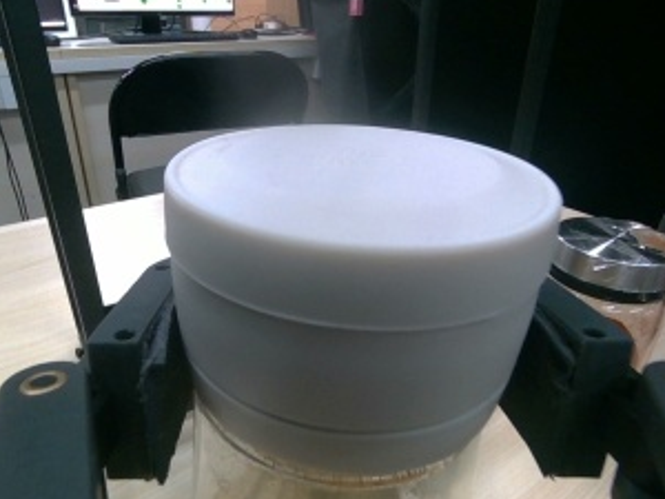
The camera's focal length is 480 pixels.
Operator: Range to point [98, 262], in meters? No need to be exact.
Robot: approximately 0.50 meters
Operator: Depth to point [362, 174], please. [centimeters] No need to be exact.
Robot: approximately 7 centimeters
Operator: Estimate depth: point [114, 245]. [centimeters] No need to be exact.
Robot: approximately 54 centimeters
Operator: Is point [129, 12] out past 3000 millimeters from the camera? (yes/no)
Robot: no
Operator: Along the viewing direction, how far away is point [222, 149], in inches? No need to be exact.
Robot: approximately 3 inches
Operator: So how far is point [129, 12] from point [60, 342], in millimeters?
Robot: approximately 1690 millimeters
